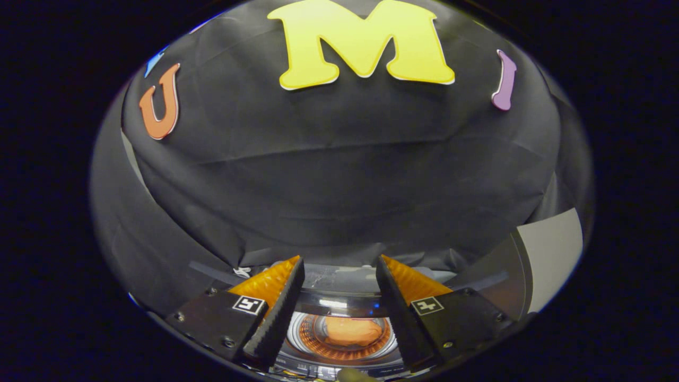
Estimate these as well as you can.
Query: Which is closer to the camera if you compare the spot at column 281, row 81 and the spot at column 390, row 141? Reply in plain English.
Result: The spot at column 281, row 81 is closer.
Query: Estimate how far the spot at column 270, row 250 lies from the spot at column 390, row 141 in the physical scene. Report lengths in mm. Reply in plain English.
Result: 699 mm or so.
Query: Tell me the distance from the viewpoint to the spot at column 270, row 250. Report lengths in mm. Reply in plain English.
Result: Roughly 685 mm from the viewpoint.
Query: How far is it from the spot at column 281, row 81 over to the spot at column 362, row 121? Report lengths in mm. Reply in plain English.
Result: approx 188 mm
